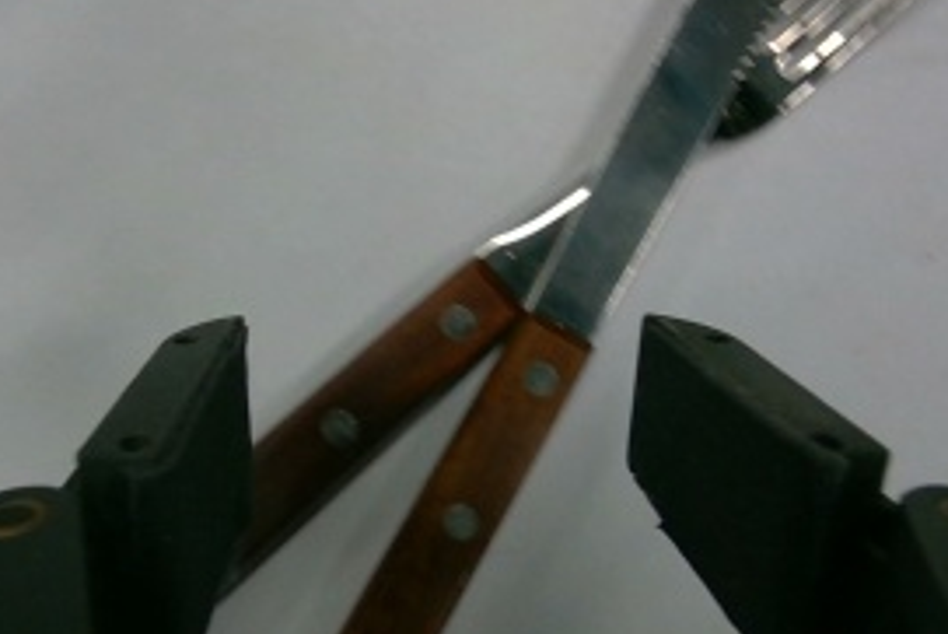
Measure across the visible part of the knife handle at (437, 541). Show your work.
Physical span ≈ 1.6 cm
Endpoints: (403, 522), (479, 565)
Apparent span = √((479 − 403)² + (565 − 522)²) = 87 px
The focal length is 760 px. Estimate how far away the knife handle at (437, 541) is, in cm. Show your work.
Depth = focal length × physical span ÷ apparent span = 760 × 1.6 ÷ 87 = 14.0 cm
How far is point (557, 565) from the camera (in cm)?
13.9
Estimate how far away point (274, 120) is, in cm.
14.0
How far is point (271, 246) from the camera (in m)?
0.139
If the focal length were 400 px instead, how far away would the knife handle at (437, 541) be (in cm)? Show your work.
Depth = focal length × physical span ÷ apparent span = 400 × 1.6 ÷ 87 = 7.4 cm
